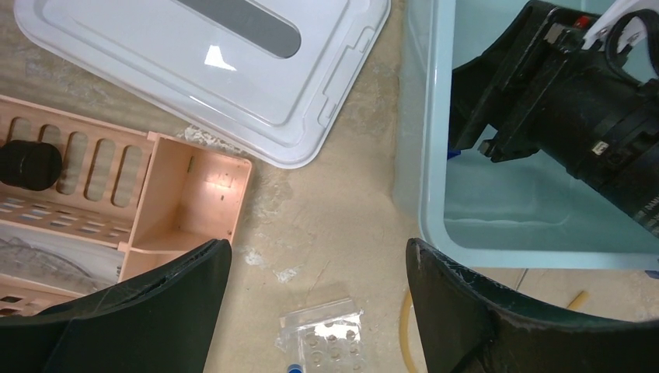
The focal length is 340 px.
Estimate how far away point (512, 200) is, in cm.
36.3
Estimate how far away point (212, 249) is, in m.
0.13
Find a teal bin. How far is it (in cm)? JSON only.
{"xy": [509, 215], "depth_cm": 36.1}
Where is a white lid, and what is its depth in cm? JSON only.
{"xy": [245, 65], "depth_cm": 30.9}
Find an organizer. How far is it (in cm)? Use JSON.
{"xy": [144, 196], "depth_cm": 23.2}
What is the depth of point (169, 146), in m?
0.25
